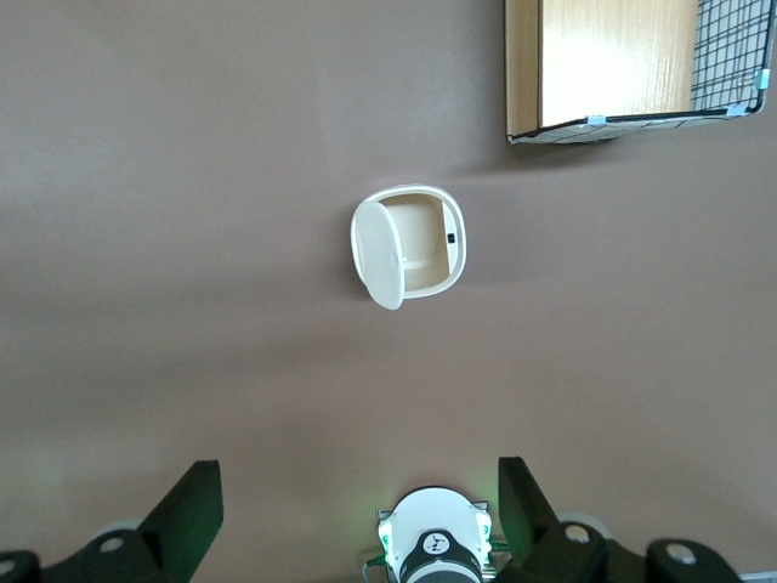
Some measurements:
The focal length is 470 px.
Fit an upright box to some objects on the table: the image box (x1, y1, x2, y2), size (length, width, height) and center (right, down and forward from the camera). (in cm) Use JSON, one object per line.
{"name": "white plastic container", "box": [351, 185, 466, 310], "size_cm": [13.0, 13.0, 17.0], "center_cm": [2.5, -6.8, 59.7]}

